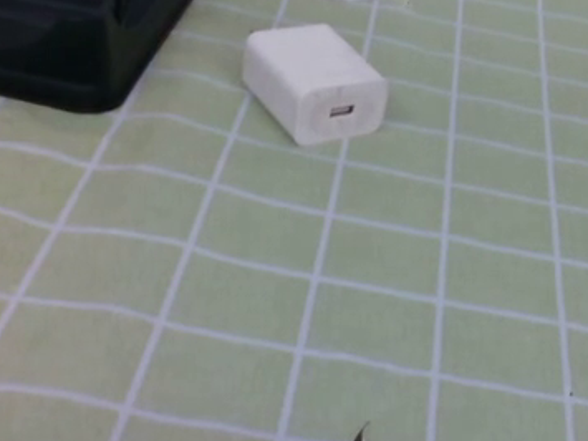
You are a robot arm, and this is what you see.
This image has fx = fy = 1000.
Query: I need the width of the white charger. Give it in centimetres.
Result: Approx. 6.7 centimeters
